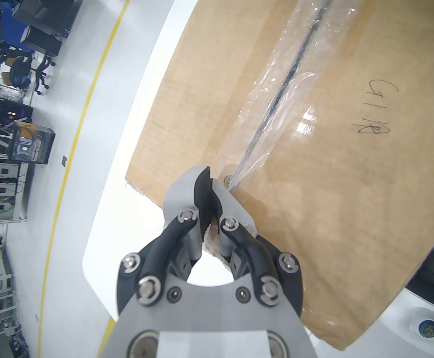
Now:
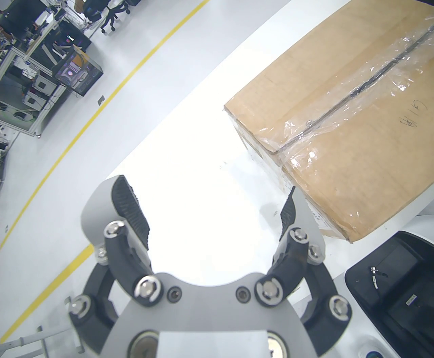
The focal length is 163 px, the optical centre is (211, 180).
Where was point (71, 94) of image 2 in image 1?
[35, 167]
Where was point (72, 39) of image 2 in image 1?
[13, 114]
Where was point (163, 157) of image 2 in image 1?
[124, 219]
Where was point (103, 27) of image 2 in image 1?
[37, 89]
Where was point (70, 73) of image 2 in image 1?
[24, 148]
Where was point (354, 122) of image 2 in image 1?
[285, 159]
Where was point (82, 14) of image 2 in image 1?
[12, 86]
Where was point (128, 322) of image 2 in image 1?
on the gripper
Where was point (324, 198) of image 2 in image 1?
hidden
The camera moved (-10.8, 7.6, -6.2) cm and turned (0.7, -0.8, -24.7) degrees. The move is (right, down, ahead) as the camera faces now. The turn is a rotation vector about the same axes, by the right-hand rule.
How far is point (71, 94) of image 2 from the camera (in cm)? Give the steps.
Match in image 1: (35, 167)
Lens distortion: too large to triangulate
Depth ≈ 237.9 cm
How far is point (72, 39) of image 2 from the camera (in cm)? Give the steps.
Match in image 1: (13, 114)
Lens distortion: too large to triangulate
Depth ≈ 251.0 cm
